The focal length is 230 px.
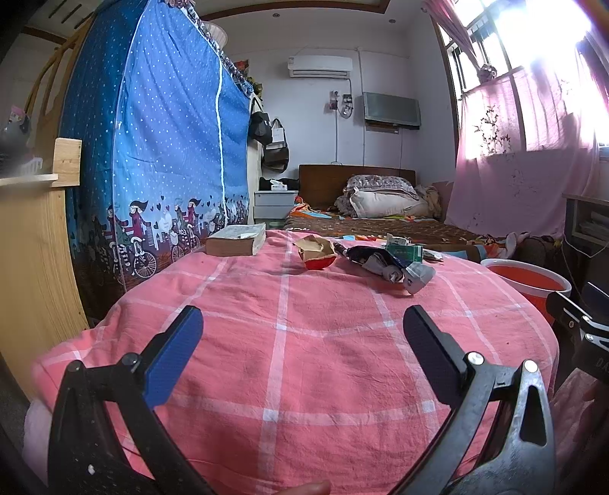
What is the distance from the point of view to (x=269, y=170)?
2.657m

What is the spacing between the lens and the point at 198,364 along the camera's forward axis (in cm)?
14.6

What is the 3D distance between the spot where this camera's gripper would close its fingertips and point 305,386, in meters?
0.065

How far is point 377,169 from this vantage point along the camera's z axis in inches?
100.57

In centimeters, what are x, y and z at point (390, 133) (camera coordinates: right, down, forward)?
(111.6, -135.0, 251.3)

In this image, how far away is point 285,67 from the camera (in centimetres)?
239.7

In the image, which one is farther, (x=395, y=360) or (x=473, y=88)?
(x=473, y=88)

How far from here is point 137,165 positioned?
606mm

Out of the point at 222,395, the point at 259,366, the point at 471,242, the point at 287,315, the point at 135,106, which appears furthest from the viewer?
the point at 471,242

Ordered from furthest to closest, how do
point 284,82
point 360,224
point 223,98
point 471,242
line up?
point 284,82, point 360,224, point 223,98, point 471,242

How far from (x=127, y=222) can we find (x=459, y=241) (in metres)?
1.491

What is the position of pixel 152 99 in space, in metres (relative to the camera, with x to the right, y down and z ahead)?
(-0.524, -0.508, 0.589)

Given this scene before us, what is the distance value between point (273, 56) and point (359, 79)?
3.801 ft

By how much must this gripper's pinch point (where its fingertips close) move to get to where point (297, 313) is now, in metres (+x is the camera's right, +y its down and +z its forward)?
(-0.002, 0.037, 0.100)

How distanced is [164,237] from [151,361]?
84.8cm

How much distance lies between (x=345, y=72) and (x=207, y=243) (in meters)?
2.911

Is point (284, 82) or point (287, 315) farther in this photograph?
point (284, 82)

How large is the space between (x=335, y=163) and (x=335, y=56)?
1.445 meters

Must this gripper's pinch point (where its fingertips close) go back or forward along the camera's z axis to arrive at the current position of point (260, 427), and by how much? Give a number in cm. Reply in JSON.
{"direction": "back", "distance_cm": 2.4}

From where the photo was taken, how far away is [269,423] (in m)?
0.109

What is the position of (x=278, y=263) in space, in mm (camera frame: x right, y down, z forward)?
(-33, 31, 352)

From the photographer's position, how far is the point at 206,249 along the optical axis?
1.308ft

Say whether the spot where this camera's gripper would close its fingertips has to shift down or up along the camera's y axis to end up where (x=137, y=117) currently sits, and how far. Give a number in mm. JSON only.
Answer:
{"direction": "up", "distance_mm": 449}

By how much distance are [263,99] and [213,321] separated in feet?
9.851

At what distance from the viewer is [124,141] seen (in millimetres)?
529

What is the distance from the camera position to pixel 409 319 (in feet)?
0.322

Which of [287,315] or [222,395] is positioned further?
[287,315]
